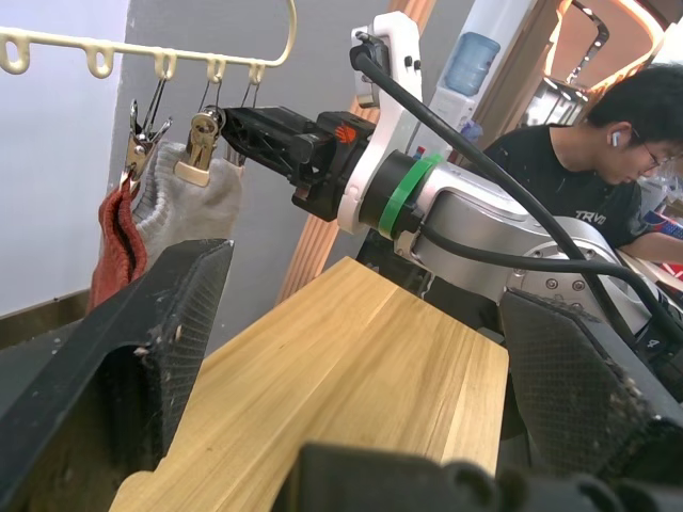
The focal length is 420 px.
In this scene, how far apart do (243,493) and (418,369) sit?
280 mm

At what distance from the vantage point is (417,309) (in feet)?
2.235

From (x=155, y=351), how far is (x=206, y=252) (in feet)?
0.094

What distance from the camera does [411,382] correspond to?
51.9cm

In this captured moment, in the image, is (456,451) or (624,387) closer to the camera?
(624,387)

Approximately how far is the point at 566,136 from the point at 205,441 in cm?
97.8

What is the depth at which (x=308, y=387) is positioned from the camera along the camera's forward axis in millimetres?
462

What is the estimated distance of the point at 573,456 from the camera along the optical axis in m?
0.074

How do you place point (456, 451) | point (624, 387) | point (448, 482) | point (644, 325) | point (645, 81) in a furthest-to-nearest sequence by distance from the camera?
1. point (645, 81)
2. point (456, 451)
3. point (644, 325)
4. point (624, 387)
5. point (448, 482)

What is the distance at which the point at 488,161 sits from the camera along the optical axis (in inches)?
7.70

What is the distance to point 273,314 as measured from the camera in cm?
55.9

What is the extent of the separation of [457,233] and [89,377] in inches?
7.98

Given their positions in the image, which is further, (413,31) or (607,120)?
(607,120)

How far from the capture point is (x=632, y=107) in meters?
0.843

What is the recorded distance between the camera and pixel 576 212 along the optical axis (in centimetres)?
101.2

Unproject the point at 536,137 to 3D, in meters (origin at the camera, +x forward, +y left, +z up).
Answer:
(1.010, -0.481, 0.280)

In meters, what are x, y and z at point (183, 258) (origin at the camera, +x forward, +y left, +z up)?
(0.081, 0.030, -0.001)

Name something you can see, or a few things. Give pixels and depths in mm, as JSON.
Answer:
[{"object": "person", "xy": [598, 159], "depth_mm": 918}]
